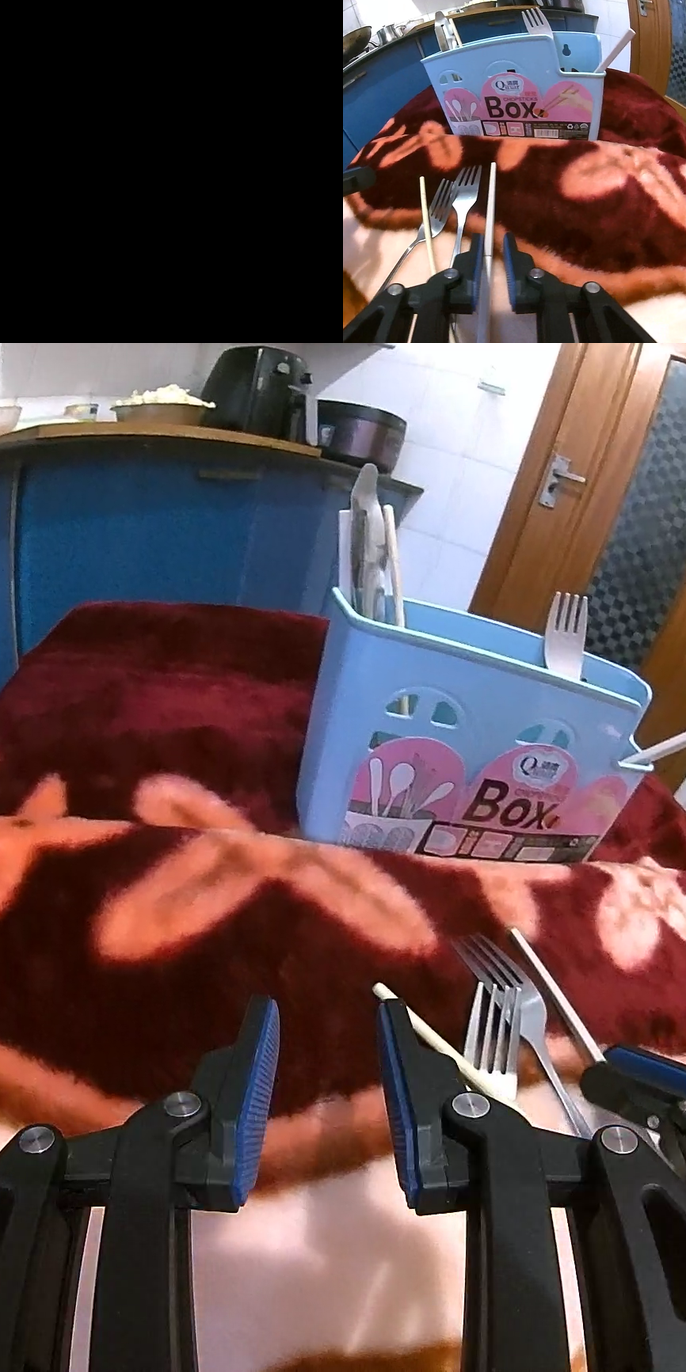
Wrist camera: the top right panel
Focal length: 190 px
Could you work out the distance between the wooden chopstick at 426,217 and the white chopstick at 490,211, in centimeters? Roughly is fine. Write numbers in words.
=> six centimetres
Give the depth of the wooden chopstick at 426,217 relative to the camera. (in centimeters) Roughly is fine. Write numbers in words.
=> fourteen centimetres
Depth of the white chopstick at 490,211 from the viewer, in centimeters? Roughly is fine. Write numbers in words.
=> thirteen centimetres
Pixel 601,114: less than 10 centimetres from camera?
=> no
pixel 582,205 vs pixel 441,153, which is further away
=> pixel 441,153
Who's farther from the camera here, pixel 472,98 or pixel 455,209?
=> pixel 472,98
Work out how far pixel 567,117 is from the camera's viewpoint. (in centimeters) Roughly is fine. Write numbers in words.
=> eighteen centimetres
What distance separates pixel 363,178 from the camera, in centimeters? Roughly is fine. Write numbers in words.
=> twelve centimetres
